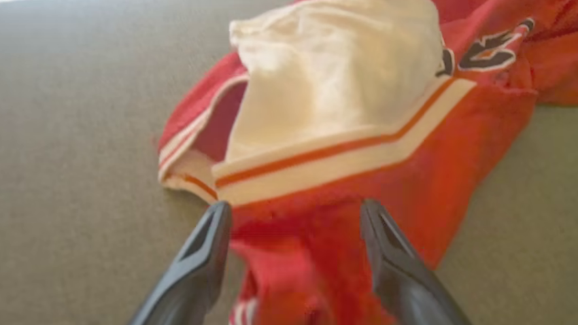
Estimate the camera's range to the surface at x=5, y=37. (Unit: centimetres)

23.2cm

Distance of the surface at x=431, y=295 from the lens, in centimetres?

6.9cm

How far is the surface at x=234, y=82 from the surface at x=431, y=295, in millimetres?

111mm

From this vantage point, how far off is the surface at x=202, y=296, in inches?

3.0in

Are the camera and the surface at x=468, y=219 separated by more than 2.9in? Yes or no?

Yes

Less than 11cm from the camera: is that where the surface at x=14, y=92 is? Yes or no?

No

